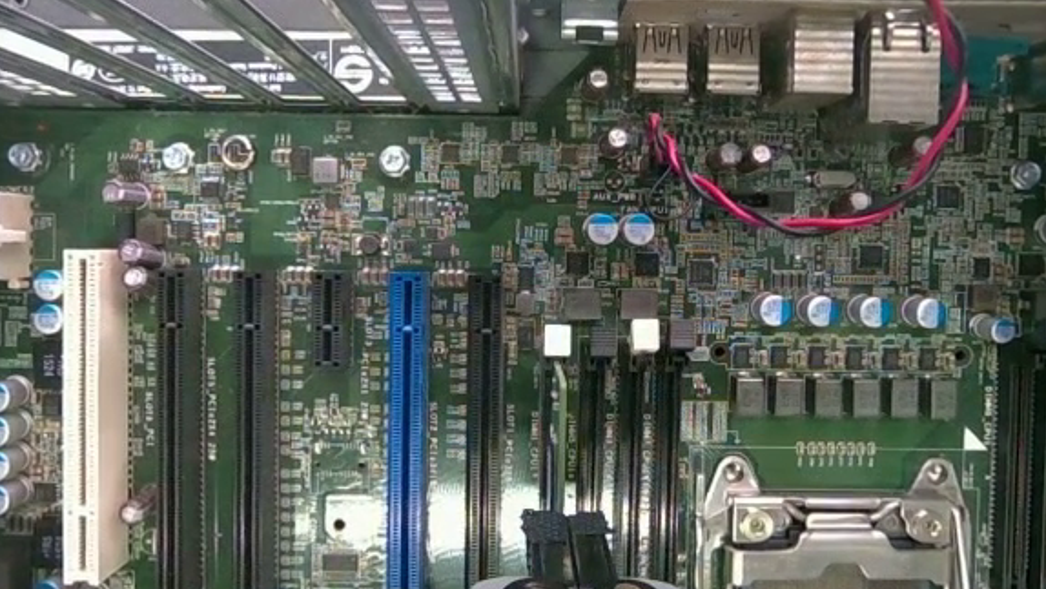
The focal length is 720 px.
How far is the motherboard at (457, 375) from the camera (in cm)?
19.6
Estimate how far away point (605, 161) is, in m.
0.194
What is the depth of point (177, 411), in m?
0.190
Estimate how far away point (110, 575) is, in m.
0.186
